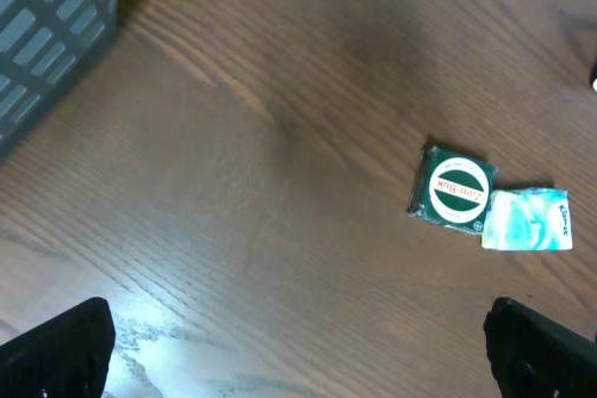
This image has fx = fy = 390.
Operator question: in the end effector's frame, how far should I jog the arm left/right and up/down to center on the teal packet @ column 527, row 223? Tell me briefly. It's 7.9 in to the right and 4.1 in down.
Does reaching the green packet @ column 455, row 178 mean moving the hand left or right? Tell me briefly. Going by the photo, right.
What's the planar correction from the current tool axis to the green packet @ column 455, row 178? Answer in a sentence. The gripper should go 5.4 in to the right and 2.7 in down.
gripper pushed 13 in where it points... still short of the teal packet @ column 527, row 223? No
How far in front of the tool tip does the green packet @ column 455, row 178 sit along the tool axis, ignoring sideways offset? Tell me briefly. 9.1 in in the pointing direction.
